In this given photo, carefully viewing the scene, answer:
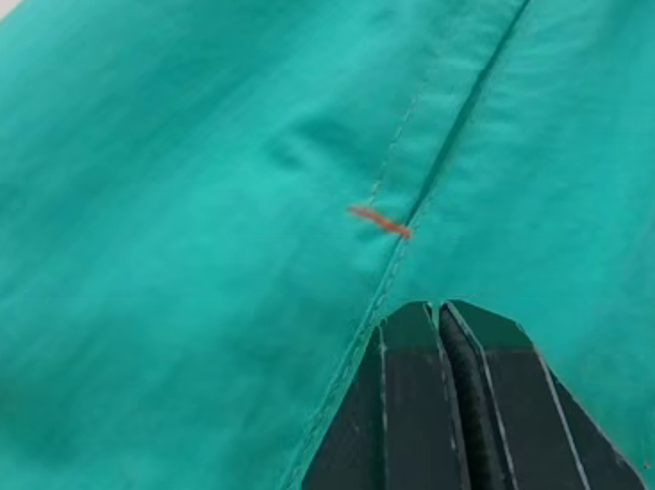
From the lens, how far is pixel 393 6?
11.7 centimetres

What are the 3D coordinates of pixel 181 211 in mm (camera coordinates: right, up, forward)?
(-21, 5, 104)

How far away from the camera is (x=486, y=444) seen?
2.55 inches

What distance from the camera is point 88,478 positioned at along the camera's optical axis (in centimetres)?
8.7

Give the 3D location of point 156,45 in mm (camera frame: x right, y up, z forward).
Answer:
(-27, 32, 113)

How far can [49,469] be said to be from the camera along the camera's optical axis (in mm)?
87

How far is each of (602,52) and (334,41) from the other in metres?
0.04

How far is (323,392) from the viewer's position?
9.2 centimetres

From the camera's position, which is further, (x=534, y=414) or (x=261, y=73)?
(x=261, y=73)

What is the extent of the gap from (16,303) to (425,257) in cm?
5.5

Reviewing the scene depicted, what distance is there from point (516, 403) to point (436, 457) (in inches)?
0.42

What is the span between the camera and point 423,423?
0.07 meters

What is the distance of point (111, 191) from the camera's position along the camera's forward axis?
0.10 metres

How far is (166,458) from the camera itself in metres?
0.09

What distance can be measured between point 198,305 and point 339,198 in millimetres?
26

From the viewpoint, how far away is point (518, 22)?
0.377 feet

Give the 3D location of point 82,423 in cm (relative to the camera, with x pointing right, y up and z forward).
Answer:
(-3.1, -2.3, 9.0)

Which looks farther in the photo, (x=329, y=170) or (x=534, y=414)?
(x=329, y=170)

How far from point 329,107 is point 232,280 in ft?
0.10

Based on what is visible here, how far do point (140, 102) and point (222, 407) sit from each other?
0.161 feet

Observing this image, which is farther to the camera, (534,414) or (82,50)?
(82,50)
